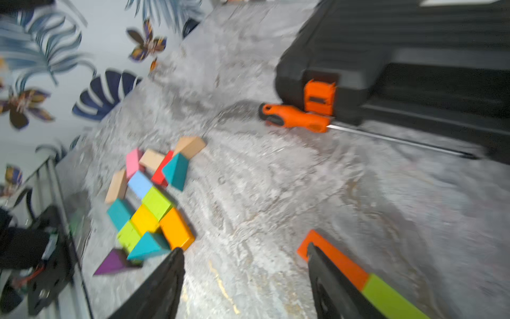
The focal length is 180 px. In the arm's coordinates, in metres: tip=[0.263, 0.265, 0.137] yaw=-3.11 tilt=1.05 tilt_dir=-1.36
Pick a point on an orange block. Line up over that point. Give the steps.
Orange block: at (353, 271)
Going straight down, the gripper lands at: (282, 268)
Error right in the image ~ 0.068 m
Error up in the image ~ -0.004 m
Image right, in the arm's axes = (cos(yaw), sin(yaw)) = (cos(-3.11), sin(-3.11)) = (-1.000, -0.032)
Image up, in the arm's axes = (-sin(yaw), cos(yaw)) = (0.032, -1.000)
Move = error right * image right + error up * image up = 0.068 * (-1.000, -0.032) + (-0.004) * (0.032, -1.000) = (-0.068, 0.002) m
Goal = tip + move = (0.263, 0.265) + (-0.068, 0.002) = (0.195, 0.267) m
Distance to move = sqrt((-0.068)**2 + 0.002**2) = 0.068 m
Lined up before moving (within 0.02 m)? 0.068 >= 0.02, so no
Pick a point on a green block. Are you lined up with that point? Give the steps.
Green block: at (158, 204)
Going straight down, the gripper lands at: (282, 268)
Error right in the image ~ -0.187 m
Error up in the image ~ 0.083 m
Image right, in the arm's axes = (cos(yaw), sin(yaw)) = (cos(-3.11), sin(-3.11)) = (-1.000, -0.032)
Image up, in the arm's axes = (-sin(yaw), cos(yaw)) = (0.032, -1.000)
Move = error right * image right + error up * image up = -0.187 * (-1.000, -0.032) + 0.083 * (0.032, -1.000) = (0.190, -0.077) m
Goal = tip + move = (0.263, 0.265) + (0.190, -0.077) = (0.453, 0.188) m
Distance to move = sqrt(0.190**2 + (-0.077)**2) = 0.205 m
Lined up (within 0.02 m)? 0.205 >= 0.02, so no
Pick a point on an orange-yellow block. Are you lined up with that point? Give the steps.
Orange-yellow block: at (178, 234)
Going straight down, the gripper lands at: (282, 268)
Error right in the image ~ -0.140 m
Error up in the image ~ 0.038 m
Image right, in the arm's axes = (cos(yaw), sin(yaw)) = (cos(-3.11), sin(-3.11)) = (-1.000, -0.032)
Image up, in the arm's axes = (-sin(yaw), cos(yaw)) = (0.032, -1.000)
Move = error right * image right + error up * image up = -0.140 * (-1.000, -0.032) + 0.038 * (0.032, -1.000) = (0.141, -0.034) m
Goal = tip + move = (0.263, 0.265) + (0.141, -0.034) = (0.404, 0.231) m
Distance to move = sqrt(0.141**2 + (-0.034)**2) = 0.145 m
Lined up (within 0.02 m)? 0.145 >= 0.02, so no
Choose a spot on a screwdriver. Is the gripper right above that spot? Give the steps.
Screwdriver: at (287, 116)
Going straight down, the gripper lands at: (282, 268)
Error right in the image ~ 0.030 m
Error up in the image ~ 0.179 m
Image right, in the arm's axes = (cos(yaw), sin(yaw)) = (cos(-3.11), sin(-3.11)) = (-1.000, -0.032)
Image up, in the arm's axes = (-sin(yaw), cos(yaw)) = (0.032, -1.000)
Move = error right * image right + error up * image up = 0.030 * (-1.000, -0.032) + 0.179 * (0.032, -1.000) = (-0.024, -0.180) m
Goal = tip + move = (0.263, 0.265) + (-0.024, -0.180) = (0.239, 0.085) m
Distance to move = sqrt((-0.024)**2 + (-0.180)**2) = 0.182 m
Lined up (within 0.02 m)? 0.182 >= 0.02, so no
